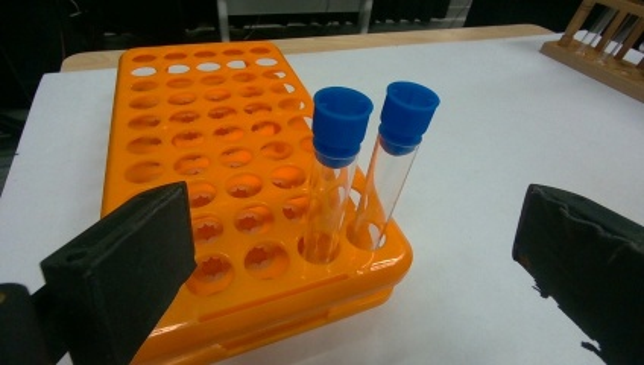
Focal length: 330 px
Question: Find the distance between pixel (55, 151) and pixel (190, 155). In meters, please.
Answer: 0.138

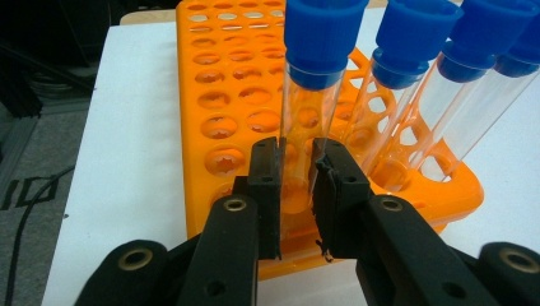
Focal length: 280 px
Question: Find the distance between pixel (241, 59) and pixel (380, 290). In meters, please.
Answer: 0.161

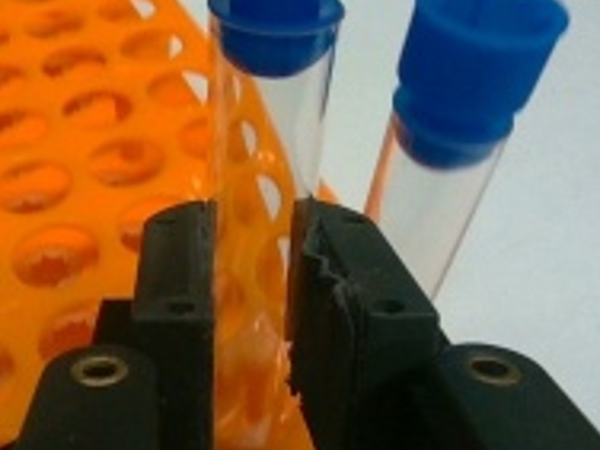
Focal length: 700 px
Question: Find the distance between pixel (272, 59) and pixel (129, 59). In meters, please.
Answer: 0.137

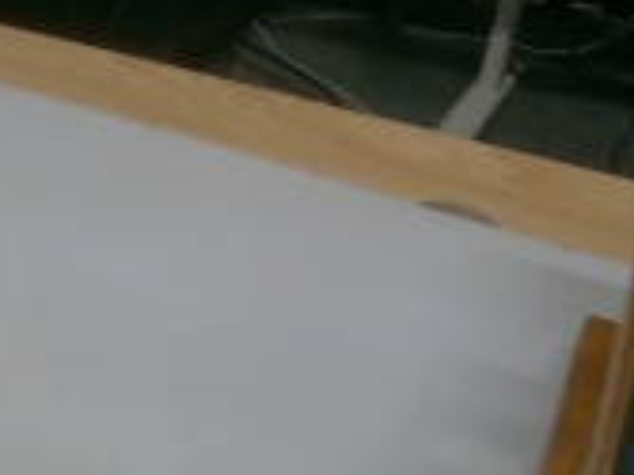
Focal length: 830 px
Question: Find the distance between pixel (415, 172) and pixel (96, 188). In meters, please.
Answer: 0.163

